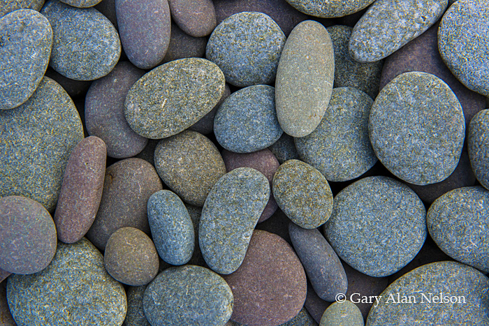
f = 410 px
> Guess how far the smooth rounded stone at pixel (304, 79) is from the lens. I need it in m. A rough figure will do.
approximately 0.29 m
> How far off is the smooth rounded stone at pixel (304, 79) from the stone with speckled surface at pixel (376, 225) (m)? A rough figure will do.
approximately 0.12 m
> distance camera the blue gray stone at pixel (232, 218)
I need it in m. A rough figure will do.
approximately 0.28 m
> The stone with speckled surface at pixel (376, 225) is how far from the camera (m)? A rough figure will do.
approximately 0.30 m
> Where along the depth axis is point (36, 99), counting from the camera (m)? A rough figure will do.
approximately 0.29 m
